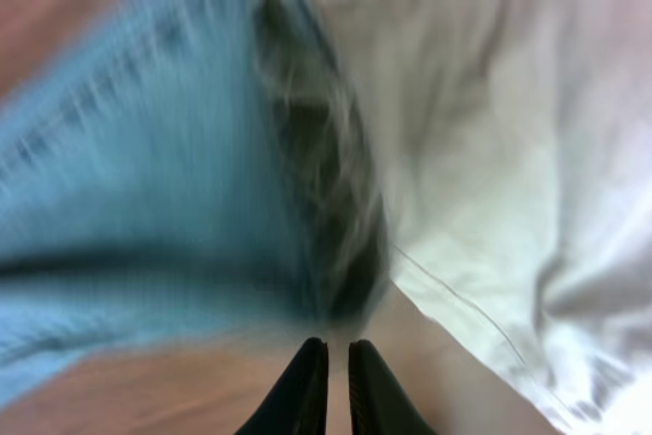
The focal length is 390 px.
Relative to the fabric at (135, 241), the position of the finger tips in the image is lower.
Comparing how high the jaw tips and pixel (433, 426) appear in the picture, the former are higher.
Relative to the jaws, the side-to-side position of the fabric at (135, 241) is 10.4 cm to the left.
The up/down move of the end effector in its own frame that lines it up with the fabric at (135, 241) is 2.4 cm down.
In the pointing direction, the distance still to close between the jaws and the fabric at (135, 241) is 10.4 cm.
